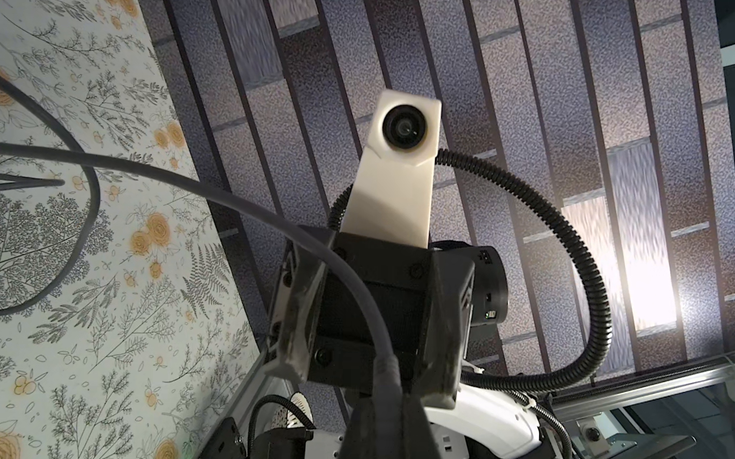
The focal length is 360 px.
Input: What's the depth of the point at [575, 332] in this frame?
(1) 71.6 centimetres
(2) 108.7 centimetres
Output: (1) 71.6 centimetres
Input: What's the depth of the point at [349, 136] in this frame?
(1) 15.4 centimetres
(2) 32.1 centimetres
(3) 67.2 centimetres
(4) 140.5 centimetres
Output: (3) 67.2 centimetres
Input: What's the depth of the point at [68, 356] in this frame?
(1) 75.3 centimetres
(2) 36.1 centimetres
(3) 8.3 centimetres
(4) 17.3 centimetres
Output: (2) 36.1 centimetres
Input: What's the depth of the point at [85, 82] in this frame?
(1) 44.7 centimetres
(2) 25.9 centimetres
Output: (1) 44.7 centimetres
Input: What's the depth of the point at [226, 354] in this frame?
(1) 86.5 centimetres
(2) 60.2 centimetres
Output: (2) 60.2 centimetres
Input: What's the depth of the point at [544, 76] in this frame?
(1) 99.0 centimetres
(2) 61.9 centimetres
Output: (2) 61.9 centimetres
